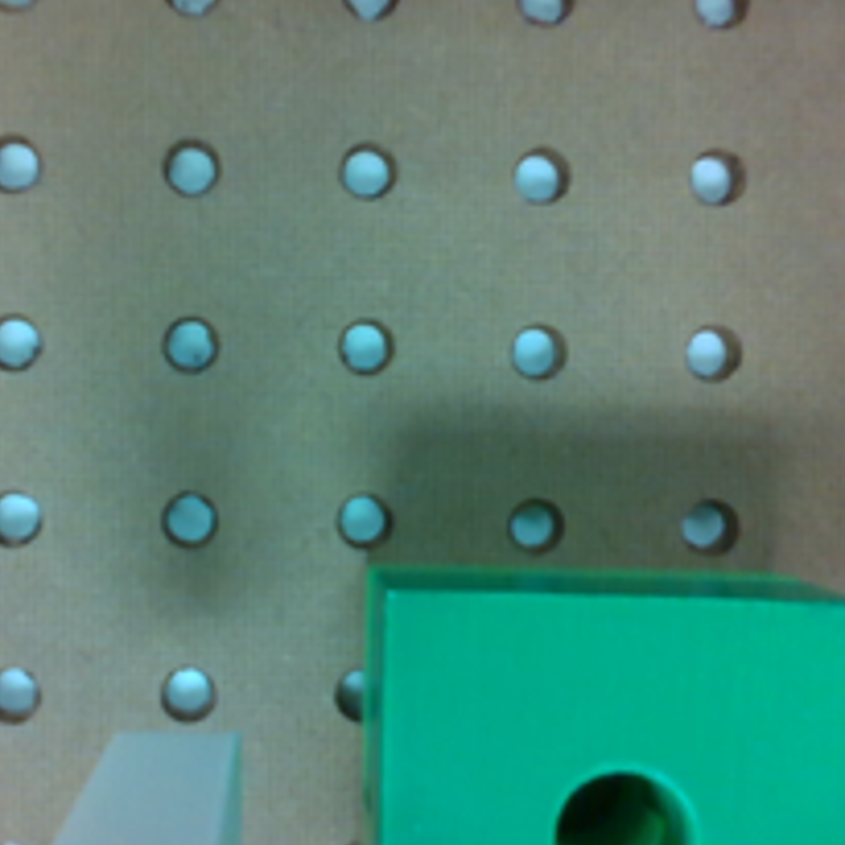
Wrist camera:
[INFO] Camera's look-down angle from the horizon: 83°
